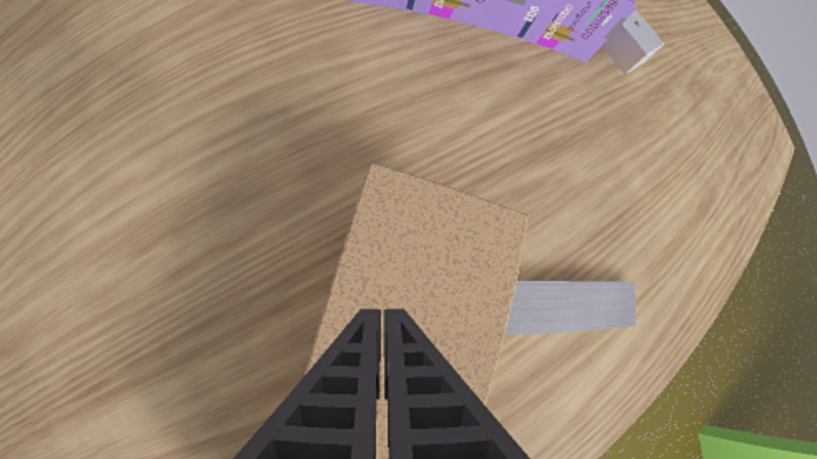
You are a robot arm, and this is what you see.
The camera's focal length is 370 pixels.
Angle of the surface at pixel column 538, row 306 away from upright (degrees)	90
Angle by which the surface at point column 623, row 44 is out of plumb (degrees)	1
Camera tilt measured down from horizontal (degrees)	73
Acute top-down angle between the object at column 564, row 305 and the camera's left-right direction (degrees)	1
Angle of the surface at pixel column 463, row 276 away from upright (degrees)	90
